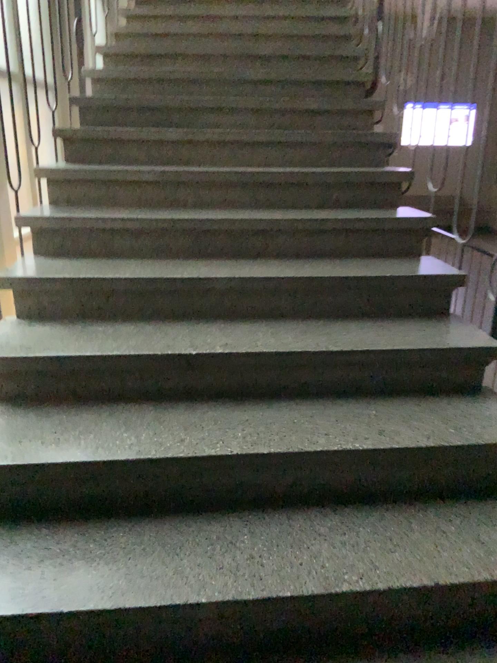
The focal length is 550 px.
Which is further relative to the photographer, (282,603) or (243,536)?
(243,536)

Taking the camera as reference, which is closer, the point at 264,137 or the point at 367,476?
the point at 367,476

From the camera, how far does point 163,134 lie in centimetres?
278

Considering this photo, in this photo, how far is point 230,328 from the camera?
183 centimetres

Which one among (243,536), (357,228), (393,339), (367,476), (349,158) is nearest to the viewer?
(243,536)

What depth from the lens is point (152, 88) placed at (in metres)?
3.20

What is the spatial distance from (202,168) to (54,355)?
1.22m

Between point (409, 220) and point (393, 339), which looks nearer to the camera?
point (393, 339)

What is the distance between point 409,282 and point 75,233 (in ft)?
4.15

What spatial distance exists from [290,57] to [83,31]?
1289 mm

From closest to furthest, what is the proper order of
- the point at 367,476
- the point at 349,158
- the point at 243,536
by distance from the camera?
the point at 243,536
the point at 367,476
the point at 349,158

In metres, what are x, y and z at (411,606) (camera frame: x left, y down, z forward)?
(-0.38, 0.65, 1.27)

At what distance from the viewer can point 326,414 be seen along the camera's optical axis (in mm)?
1610

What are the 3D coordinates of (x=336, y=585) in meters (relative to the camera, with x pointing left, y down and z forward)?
(-0.19, 0.57, 1.19)

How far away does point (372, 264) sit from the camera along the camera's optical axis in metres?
2.13

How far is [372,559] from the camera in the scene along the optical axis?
1258mm

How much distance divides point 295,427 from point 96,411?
0.58 metres

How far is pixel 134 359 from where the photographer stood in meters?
1.65

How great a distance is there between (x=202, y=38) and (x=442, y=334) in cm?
277

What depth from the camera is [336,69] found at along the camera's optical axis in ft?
10.9

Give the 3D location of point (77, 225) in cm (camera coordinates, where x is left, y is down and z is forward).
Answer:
(65, -38, 212)

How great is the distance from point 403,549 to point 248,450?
0.44 m

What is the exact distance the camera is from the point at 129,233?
213 cm
